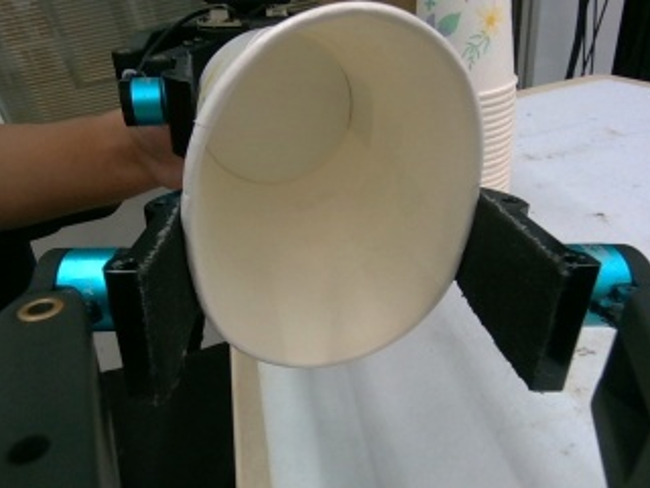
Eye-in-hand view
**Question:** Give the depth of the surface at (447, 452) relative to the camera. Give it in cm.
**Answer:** About 19.2 centimeters.

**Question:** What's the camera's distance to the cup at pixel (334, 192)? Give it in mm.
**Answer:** Close to 150 millimeters.

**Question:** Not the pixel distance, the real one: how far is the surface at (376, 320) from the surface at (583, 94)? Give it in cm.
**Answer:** approx 58.4 centimeters

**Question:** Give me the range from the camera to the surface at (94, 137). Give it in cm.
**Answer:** The surface at (94, 137) sits about 31.2 centimeters away.

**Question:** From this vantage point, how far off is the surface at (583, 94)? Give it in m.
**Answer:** 0.569 meters from the camera.

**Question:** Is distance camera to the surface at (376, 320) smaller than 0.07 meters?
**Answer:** No.

